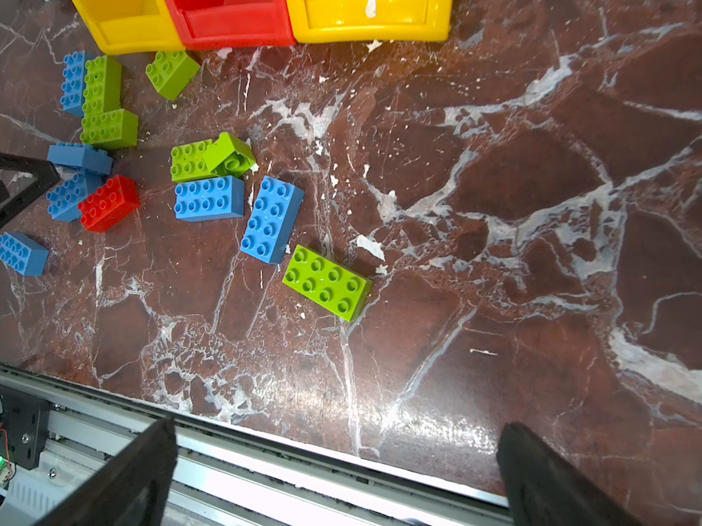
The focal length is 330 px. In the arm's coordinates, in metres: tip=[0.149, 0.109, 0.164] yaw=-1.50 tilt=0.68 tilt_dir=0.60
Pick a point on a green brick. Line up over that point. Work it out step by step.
Green brick: at (333, 286)
Going straight down, the gripper lands at: (411, 346)
Error right in the picture ~ -0.054 m
Error up in the picture ~ 0.041 m
Picture right, in the arm's axes = (cos(yaw), sin(yaw)) = (cos(-1.50), sin(-1.50)) = (0.071, -0.997)
Picture up, in the arm's axes = (-sin(yaw), cos(yaw)) = (0.997, 0.071)
Move = error right * picture right + error up * picture up = -0.054 * (0.071, -0.997) + 0.041 * (0.997, 0.071) = (0.037, 0.057) m
Goal = tip + move = (0.149, 0.109) + (0.037, 0.057) = (0.186, 0.166) m
Distance to move = sqrt(0.037**2 + 0.057**2) = 0.068 m
Lined up before moving (within 0.02 m)? 0.068 >= 0.02, so no
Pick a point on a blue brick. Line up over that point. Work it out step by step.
Blue brick: at (278, 201)
Going straight down, the gripper lands at: (411, 346)
Error right in the picture ~ -0.103 m
Error up in the picture ~ 0.107 m
Picture right, in the arm's axes = (cos(yaw), sin(yaw)) = (cos(-1.50), sin(-1.50)) = (0.071, -0.997)
Picture up, in the arm's axes = (-sin(yaw), cos(yaw)) = (0.997, 0.071)
Move = error right * picture right + error up * picture up = -0.103 * (0.071, -0.997) + 0.107 * (0.997, 0.071) = (0.099, 0.110) m
Goal = tip + move = (0.149, 0.109) + (0.099, 0.110) = (0.248, 0.219) m
Distance to move = sqrt(0.099**2 + 0.110**2) = 0.148 m
Lined up before moving (within 0.02 m)? 0.148 >= 0.02, so no
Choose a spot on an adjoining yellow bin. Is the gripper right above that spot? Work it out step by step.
Adjoining yellow bin: at (333, 13)
Going straight down, the gripper lands at: (411, 346)
Error right in the picture ~ -0.045 m
Error up in the picture ~ 0.231 m
Picture right, in the arm's axes = (cos(yaw), sin(yaw)) = (cos(-1.50), sin(-1.50)) = (0.071, -0.997)
Picture up, in the arm's axes = (-sin(yaw), cos(yaw)) = (0.997, 0.071)
Move = error right * picture right + error up * picture up = -0.045 * (0.071, -0.997) + 0.231 * (0.997, 0.071) = (0.227, 0.061) m
Goal = tip + move = (0.149, 0.109) + (0.227, 0.061) = (0.376, 0.170) m
Distance to move = sqrt(0.227**2 + 0.061**2) = 0.235 m
Lined up (within 0.02 m)? 0.235 >= 0.02, so no
